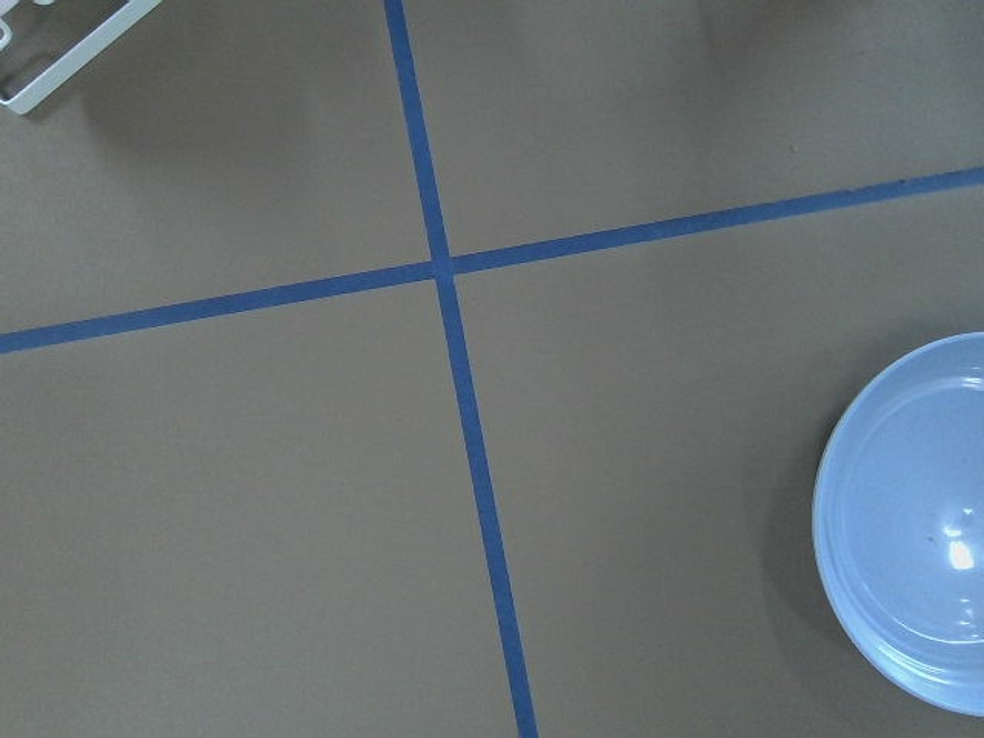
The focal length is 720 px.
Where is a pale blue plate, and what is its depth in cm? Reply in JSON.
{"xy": [900, 480], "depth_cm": 39.1}
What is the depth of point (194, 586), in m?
0.37
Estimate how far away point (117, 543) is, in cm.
37.0
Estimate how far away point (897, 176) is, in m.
0.40
